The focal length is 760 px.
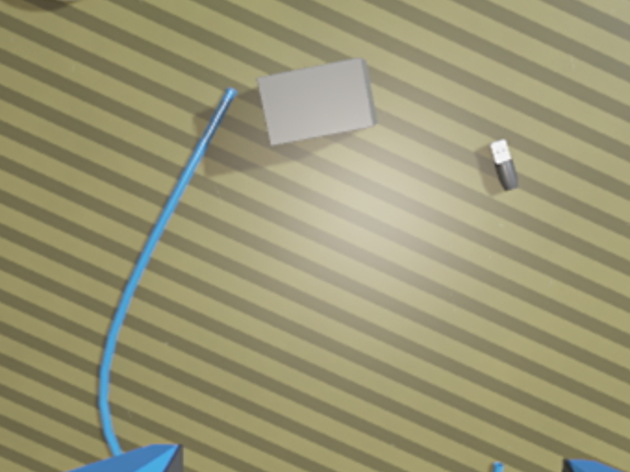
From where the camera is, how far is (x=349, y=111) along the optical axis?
1.332 ft

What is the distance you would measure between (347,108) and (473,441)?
0.23 m

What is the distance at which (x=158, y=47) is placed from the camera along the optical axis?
463 millimetres

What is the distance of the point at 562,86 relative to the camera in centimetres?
43.5

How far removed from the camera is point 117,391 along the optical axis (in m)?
0.51

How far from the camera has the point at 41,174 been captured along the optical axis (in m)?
0.49

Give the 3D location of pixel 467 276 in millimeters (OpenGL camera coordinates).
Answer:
(95, -25, -464)

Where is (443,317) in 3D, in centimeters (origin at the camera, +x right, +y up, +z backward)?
(8.1, -5.1, -47.1)

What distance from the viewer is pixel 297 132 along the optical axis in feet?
1.35

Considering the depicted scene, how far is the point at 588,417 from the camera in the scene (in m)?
0.47

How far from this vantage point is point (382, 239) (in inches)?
18.37

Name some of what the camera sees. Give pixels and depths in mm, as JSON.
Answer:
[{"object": "block", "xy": [317, 100], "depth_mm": 407}, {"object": "plug", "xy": [504, 165], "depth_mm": 436}]
